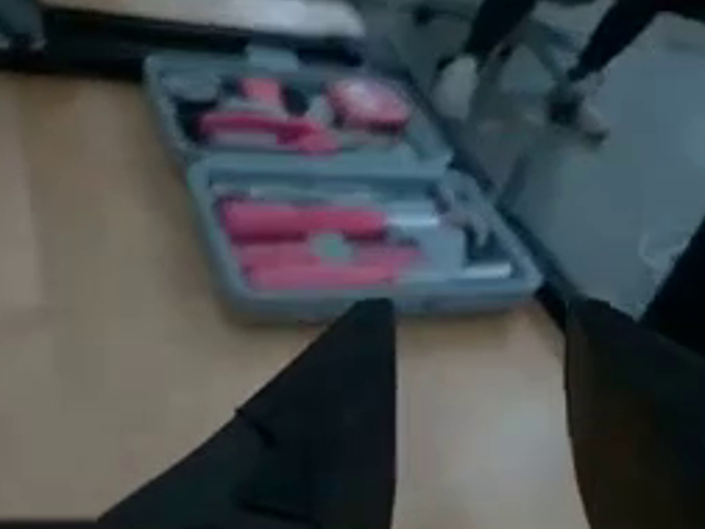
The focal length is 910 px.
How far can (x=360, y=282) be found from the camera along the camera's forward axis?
514mm

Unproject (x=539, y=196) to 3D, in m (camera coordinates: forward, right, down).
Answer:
(2.303, 0.481, -0.178)

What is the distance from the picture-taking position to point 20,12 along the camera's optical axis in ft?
2.011

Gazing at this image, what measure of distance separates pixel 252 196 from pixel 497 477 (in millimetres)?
216

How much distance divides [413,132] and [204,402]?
0.303 meters

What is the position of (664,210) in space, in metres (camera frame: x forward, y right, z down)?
(2.457, 0.863, -0.152)

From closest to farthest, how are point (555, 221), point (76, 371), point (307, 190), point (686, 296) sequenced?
point (76, 371) < point (307, 190) < point (686, 296) < point (555, 221)

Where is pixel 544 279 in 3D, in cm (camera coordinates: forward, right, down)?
(57.7, 12.3, 0.9)

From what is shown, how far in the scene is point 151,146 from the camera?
590mm

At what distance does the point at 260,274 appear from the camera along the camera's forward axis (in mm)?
492

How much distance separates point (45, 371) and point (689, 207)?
2369 mm

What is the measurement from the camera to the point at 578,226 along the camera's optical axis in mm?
2248

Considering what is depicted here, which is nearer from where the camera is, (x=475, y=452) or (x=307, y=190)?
(x=475, y=452)

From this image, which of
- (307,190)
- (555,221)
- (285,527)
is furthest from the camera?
(555,221)

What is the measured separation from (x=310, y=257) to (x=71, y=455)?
17.7 centimetres

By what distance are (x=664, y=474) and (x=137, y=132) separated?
55.8 centimetres

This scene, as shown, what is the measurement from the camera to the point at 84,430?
1.349 ft

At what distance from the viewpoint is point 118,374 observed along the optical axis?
43.9 cm

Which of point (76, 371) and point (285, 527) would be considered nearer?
point (285, 527)

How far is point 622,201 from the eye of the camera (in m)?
2.428

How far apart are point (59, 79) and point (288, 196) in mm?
192

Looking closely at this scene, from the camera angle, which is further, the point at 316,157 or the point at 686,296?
the point at 686,296

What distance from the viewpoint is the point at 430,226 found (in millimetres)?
583
